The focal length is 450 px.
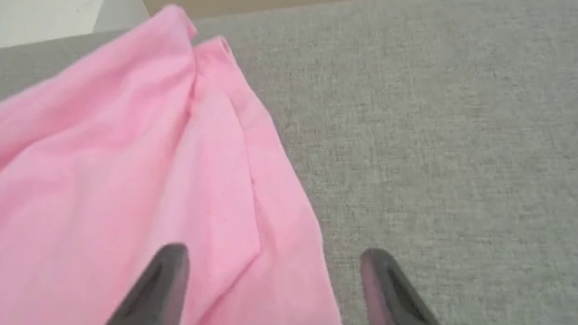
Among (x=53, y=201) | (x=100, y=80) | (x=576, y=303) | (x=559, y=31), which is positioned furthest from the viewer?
(x=559, y=31)

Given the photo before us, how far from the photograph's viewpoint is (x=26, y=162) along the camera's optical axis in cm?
16.8

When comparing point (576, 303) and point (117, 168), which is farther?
point (117, 168)

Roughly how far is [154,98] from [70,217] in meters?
0.06

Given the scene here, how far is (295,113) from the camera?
19.8cm

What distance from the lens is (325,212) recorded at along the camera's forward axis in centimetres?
16.5

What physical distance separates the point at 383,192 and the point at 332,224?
0.075 feet

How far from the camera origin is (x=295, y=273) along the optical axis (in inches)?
5.76

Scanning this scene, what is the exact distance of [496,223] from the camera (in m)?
0.15

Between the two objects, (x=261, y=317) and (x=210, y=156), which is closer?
(x=261, y=317)

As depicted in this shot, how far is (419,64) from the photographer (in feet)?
0.68

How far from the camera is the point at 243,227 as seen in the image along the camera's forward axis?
0.15 meters

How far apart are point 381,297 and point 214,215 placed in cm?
7.9

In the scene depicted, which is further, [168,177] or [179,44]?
[179,44]

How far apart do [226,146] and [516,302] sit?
11.2 cm

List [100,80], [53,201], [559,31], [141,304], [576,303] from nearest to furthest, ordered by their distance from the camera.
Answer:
1. [141,304]
2. [576,303]
3. [53,201]
4. [100,80]
5. [559,31]

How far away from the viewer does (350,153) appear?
0.18 metres

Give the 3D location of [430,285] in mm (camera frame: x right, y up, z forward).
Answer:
(46, -40, 144)

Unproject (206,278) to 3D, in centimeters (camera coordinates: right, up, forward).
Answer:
(-2.7, -3.8, 14.2)

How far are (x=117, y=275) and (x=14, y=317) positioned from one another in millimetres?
36

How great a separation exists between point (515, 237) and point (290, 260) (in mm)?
74

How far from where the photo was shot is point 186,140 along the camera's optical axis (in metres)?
0.17

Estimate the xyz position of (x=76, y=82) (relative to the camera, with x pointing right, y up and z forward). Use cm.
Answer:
(-8.8, 3.3, 18.4)
